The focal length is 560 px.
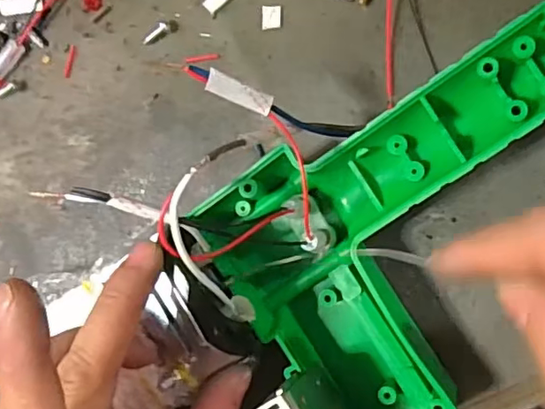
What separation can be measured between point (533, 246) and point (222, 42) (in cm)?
16.5

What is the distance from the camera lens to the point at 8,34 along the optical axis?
0.269 metres

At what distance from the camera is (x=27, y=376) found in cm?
15.1

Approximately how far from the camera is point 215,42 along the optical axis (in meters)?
0.244

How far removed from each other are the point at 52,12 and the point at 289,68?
111 mm

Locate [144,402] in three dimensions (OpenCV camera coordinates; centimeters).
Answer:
(-5.0, 7.9, 22.4)

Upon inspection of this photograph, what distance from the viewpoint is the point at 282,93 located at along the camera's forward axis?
0.768 ft

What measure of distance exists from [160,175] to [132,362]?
0.266 feet

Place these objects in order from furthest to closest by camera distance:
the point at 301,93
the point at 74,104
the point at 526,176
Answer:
the point at 74,104
the point at 301,93
the point at 526,176

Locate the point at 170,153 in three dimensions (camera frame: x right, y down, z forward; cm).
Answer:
(-4.3, -2.2, 24.9)

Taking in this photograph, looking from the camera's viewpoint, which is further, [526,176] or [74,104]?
[74,104]

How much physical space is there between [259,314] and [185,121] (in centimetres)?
8.8

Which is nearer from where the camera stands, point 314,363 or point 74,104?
point 314,363

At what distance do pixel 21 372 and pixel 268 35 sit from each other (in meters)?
0.157

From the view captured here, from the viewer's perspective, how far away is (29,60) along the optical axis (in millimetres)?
268

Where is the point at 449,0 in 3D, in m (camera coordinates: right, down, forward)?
(0.070, -0.080, 0.216)

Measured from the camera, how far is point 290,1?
235mm

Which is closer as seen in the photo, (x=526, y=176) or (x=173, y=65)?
(x=526, y=176)

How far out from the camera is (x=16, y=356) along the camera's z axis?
150 millimetres

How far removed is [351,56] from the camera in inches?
8.95

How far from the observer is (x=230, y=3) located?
0.242m

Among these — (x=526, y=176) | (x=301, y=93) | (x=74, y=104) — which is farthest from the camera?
(x=74, y=104)

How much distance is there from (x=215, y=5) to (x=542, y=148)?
0.478 ft
